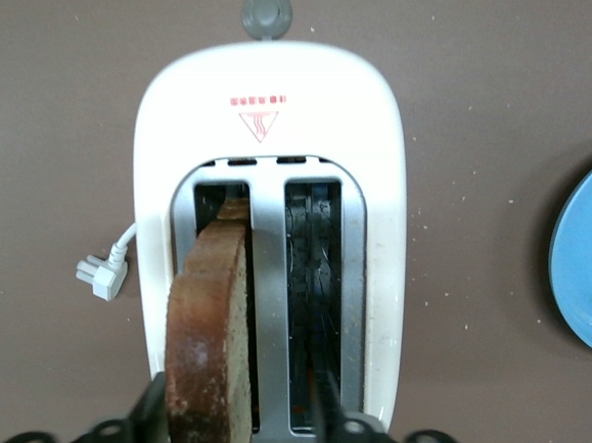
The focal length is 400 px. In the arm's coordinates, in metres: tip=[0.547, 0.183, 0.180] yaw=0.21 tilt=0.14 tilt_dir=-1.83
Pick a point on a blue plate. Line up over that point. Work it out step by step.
Blue plate: at (570, 259)
Where the gripper would land: (243, 391)
Gap right in the picture ≈ 0.249 m
Gap up in the picture ≈ 0.006 m
Picture right, in the arm's axes = (cos(yaw), sin(yaw)) = (cos(0.21), sin(0.21)) = (0.978, 0.208)
Picture up, in the arm's axes = (-sin(yaw), cos(yaw)) = (-0.208, 0.978)
Move = gap right × picture right + gap up × picture up = 0.249 × (0.978, 0.208) + 0.006 × (-0.208, 0.978) = (0.242, 0.058) m
New position = tip + move = (0.547, 0.183) + (0.242, 0.058) = (0.789, 0.241) m
Distance to move = √(0.242² + 0.058²) = 0.249 m
Lined up before moving (within 0.02 m)? 0.249 ≥ 0.02, so no
